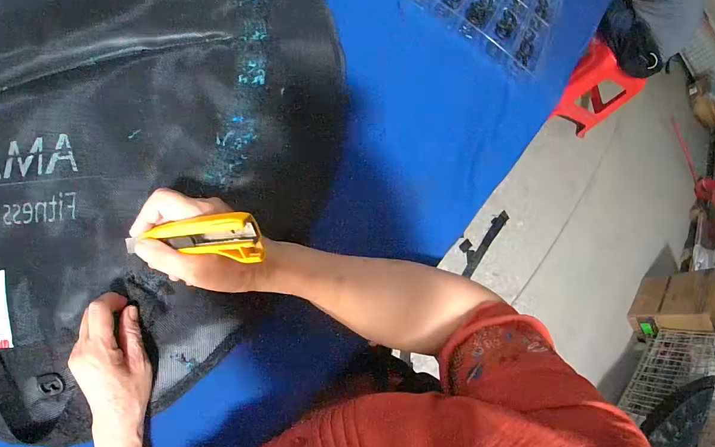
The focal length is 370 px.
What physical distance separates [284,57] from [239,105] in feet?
0.288

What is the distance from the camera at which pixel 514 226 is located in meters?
1.339

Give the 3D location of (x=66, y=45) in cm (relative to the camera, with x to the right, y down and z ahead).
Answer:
(-39.4, -23.9, 33.2)

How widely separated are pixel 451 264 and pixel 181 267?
1.074m

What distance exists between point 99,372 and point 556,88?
2.495 feet

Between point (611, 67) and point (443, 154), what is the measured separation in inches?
48.20

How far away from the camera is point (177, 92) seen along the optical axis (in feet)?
1.189

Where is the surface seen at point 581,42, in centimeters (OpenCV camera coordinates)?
(49.4, -38.6, 61.4)

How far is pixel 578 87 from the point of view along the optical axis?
1336 mm

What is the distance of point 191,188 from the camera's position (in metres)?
0.364

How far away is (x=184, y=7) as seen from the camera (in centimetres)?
38.7

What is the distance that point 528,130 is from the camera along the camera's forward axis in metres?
0.519

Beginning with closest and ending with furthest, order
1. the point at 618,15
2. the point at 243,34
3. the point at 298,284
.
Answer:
the point at 298,284 < the point at 243,34 < the point at 618,15

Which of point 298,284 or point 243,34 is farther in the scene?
point 243,34

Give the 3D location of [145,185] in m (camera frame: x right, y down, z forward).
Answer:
(-0.227, -0.040, 0.344)

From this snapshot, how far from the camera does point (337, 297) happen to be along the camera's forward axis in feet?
1.097

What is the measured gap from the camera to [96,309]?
0.853 feet

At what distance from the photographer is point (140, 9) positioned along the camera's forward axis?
1.215 ft

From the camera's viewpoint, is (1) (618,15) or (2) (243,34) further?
(1) (618,15)

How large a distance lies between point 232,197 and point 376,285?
0.179 meters

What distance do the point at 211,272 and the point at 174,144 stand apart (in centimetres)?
16.4

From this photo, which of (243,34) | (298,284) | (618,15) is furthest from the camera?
(618,15)
